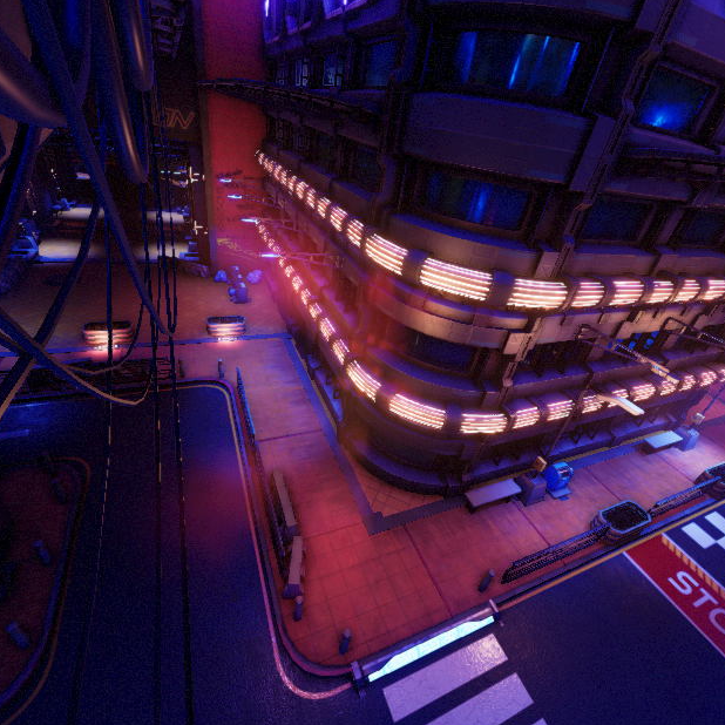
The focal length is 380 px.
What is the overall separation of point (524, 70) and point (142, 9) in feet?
25.9

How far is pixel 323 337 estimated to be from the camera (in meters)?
18.7

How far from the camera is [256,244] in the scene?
30.3m

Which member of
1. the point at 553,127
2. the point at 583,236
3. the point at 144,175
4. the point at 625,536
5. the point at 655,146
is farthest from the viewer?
the point at 625,536

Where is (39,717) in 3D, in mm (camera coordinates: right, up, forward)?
(-7394, -8121, 8717)

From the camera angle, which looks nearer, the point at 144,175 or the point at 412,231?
the point at 144,175

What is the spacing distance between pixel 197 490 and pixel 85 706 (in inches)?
243

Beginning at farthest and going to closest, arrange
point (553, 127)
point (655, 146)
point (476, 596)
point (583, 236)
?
point (476, 596) → point (583, 236) → point (655, 146) → point (553, 127)

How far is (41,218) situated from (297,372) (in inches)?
1263

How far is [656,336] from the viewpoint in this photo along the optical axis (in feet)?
54.2

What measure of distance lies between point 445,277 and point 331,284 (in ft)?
29.1

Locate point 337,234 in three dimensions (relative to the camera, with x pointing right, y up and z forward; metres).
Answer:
(-1.08, 5.54, 16.18)

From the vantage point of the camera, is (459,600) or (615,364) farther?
(615,364)

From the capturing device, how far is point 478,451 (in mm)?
13957

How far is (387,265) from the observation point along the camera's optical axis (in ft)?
36.3

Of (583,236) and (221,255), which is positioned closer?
(583,236)

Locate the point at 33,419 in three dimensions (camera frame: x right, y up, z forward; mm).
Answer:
(-13785, -2381, 15922)

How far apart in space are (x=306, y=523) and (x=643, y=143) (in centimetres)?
1504

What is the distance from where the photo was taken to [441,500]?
15.1 metres

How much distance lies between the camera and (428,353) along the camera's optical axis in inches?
504

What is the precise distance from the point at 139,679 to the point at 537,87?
17.3m

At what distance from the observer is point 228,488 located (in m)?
14.4

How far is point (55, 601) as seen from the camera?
1048 centimetres
